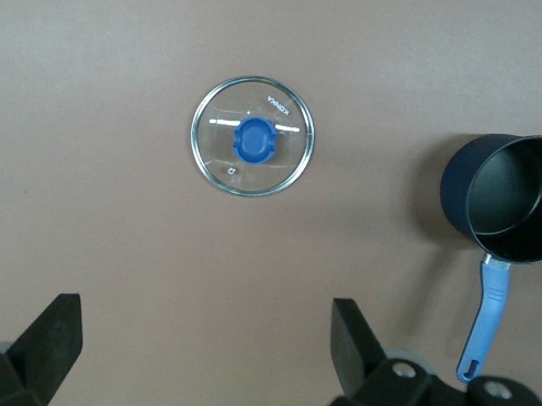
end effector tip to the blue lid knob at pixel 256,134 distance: 405 mm
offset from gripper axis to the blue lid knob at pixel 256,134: right 39 mm; up 63 mm
